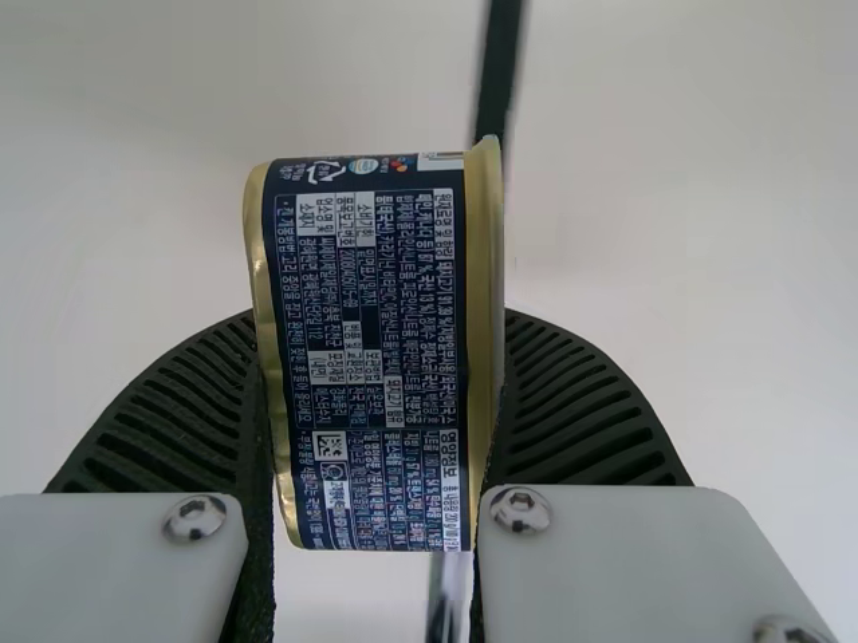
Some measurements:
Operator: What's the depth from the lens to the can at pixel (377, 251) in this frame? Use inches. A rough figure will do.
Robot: About 4 inches
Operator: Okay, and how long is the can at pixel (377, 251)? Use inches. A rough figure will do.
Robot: About 3 inches
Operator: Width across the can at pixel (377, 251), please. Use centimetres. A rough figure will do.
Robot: About 5 centimetres
